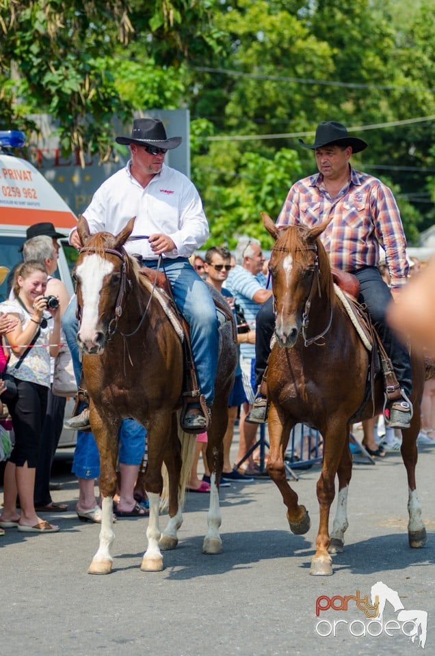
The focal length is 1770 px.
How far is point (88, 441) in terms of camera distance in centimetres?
1573

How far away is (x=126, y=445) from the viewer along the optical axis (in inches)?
629

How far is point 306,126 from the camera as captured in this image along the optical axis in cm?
7031

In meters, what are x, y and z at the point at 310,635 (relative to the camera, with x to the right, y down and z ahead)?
(0.49, 1.61, 9.29)

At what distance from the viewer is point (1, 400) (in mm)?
14510

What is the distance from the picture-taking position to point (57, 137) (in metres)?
30.4

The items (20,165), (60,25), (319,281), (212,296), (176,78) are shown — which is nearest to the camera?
(319,281)

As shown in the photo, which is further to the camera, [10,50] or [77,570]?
[10,50]

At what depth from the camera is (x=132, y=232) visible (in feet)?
42.7

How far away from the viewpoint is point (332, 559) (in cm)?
1276

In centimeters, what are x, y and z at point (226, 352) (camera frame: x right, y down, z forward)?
(7, 20, 1460)

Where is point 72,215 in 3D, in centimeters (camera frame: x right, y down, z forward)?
(-169, -131, 2070)

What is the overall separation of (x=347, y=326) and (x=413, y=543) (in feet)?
6.34

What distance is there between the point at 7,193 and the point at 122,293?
26.0 feet

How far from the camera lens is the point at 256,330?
13.2 m

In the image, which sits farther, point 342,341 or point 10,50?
point 10,50

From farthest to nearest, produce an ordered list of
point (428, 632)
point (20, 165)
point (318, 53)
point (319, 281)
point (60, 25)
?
point (318, 53) → point (60, 25) → point (20, 165) → point (319, 281) → point (428, 632)

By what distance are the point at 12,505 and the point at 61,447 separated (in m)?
4.55

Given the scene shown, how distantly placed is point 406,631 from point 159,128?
5.21 m

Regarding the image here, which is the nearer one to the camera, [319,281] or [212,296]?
[319,281]

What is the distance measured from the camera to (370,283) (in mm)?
13257

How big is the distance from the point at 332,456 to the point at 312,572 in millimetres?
822

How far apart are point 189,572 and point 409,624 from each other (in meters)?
2.90
